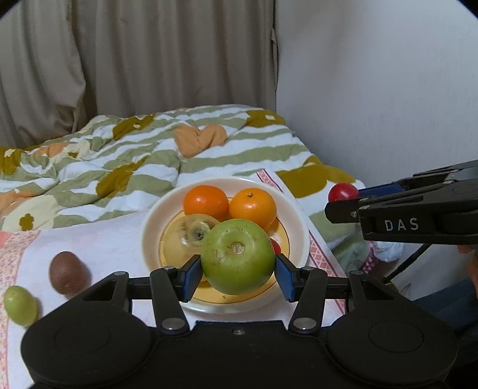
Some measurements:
<question>If the green apple at [238, 257] slides left in the image, does the sideways gap between it and the kiwi at [68, 273] get smaller?</question>
<answer>yes</answer>
<question>Would pushing the green apple at [238, 257] away from the kiwi at [68, 273] send it rightward in this image?</question>
<answer>yes</answer>
